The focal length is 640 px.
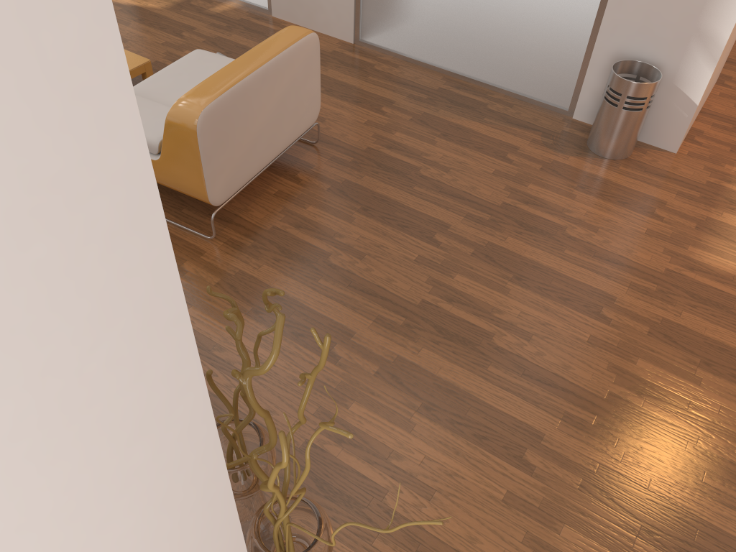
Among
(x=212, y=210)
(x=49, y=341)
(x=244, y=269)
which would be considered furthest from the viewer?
(x=212, y=210)

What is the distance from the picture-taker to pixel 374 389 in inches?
92.1

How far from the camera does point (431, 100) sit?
380 centimetres

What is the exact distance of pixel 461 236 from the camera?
296 centimetres

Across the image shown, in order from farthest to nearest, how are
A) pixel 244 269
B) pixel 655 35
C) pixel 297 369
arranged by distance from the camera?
pixel 655 35, pixel 244 269, pixel 297 369

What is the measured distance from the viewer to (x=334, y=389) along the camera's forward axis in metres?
2.33

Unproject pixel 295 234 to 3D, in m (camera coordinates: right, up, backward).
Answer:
(-0.33, 0.19, -2.92)

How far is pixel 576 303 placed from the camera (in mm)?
2681

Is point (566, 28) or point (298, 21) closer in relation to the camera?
point (566, 28)

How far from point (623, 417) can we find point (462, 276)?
0.86 m

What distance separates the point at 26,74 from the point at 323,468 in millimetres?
1868

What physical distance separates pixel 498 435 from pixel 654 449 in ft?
1.77

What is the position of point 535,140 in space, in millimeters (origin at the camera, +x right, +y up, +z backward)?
(933, 753, -3545)

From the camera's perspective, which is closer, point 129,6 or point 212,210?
point 212,210

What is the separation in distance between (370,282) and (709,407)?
54.3 inches

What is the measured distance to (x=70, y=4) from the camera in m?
0.42

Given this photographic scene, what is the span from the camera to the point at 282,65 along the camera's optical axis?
280cm

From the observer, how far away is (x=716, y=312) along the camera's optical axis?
268 cm

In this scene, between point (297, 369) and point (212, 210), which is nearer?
point (297, 369)

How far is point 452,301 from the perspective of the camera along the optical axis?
2.66 meters

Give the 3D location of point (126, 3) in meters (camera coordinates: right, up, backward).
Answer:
(-1.75, 1.97, -4.61)

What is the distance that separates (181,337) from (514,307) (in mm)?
2131

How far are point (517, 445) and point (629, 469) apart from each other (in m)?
0.38
